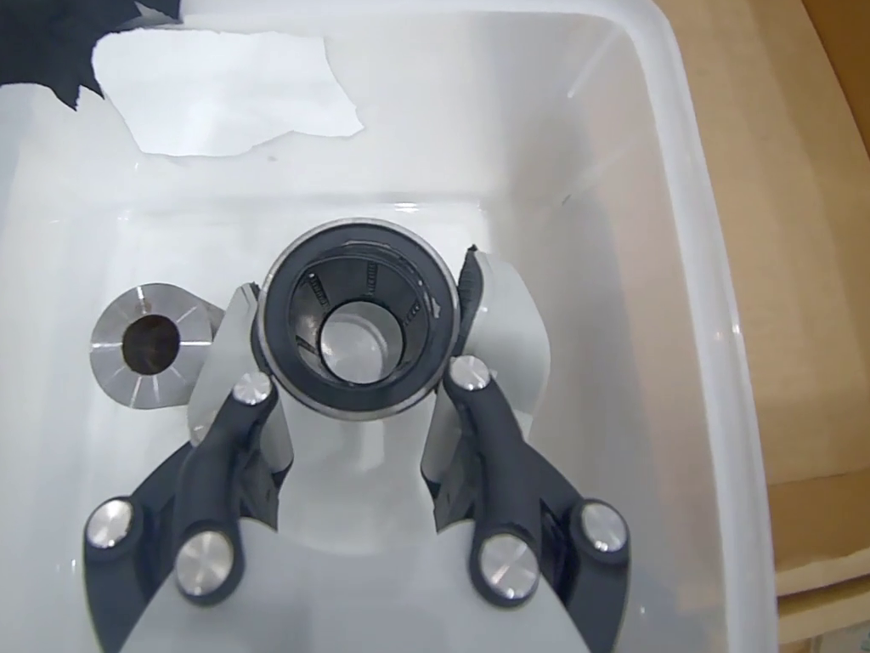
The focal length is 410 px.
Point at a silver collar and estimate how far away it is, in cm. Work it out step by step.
Pixel: (149, 343)
Opposite edges: (124, 406), (173, 285)
Size in the image = sqrt((173 - 124)^2 + (406 - 285)^2) = 131 px
True size ≈ 3.8 cm
Distance from the camera = focal length * true size / size in the image = 410 * 3.8 / 131 = 11.9 cm
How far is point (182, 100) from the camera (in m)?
0.12
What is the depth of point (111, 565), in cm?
6.2
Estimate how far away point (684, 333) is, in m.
0.08
